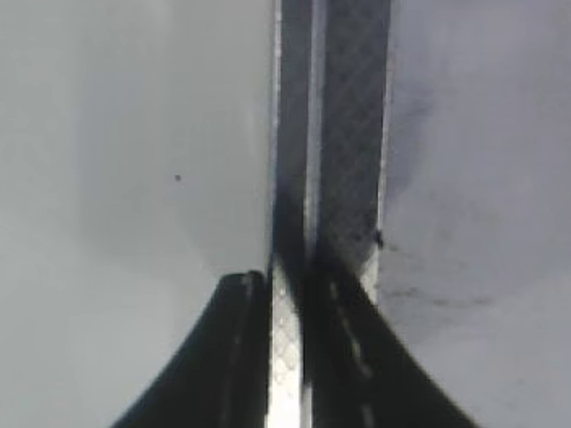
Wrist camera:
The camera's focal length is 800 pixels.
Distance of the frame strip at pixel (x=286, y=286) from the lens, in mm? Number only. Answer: 132
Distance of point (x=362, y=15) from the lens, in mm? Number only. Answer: 115
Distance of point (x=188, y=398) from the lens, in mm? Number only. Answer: 86
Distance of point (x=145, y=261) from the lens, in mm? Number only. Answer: 142
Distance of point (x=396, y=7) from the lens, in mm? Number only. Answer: 116
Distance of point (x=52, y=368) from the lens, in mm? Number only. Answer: 150
